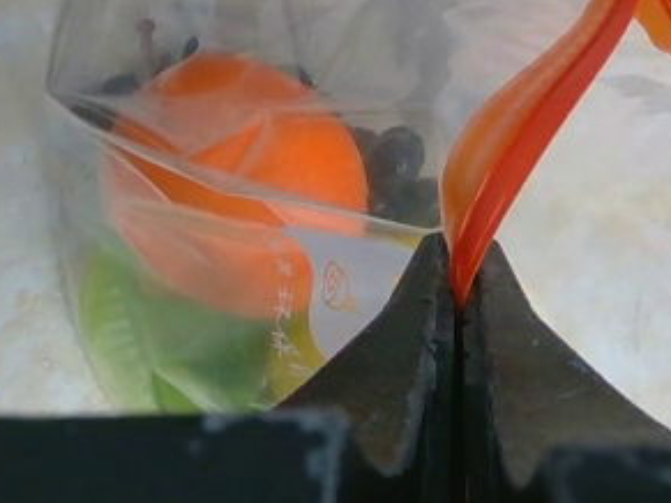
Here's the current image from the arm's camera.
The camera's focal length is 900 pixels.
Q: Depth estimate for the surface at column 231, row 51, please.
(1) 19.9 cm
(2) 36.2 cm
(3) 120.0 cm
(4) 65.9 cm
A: (2) 36.2 cm
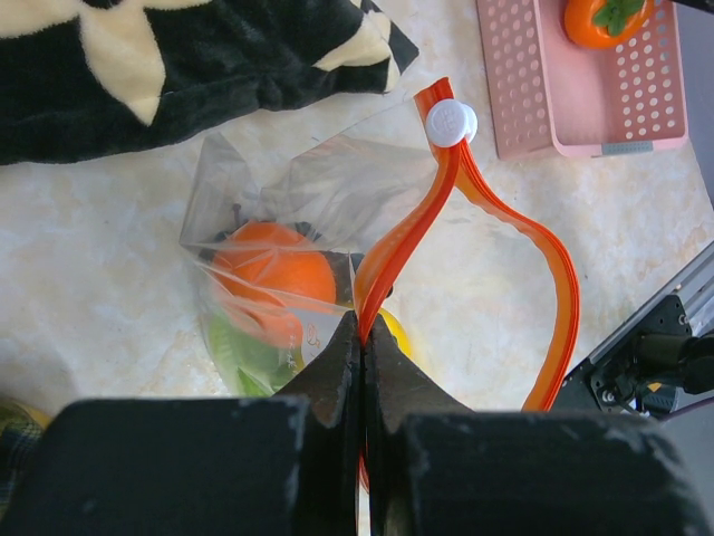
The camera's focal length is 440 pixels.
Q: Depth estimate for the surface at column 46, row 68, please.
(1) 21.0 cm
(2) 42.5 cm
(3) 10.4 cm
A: (1) 21.0 cm
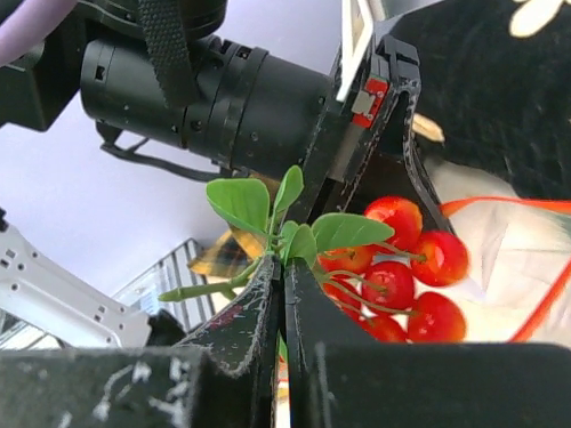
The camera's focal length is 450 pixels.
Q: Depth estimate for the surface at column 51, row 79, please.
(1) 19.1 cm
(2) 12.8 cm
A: (1) 19.1 cm
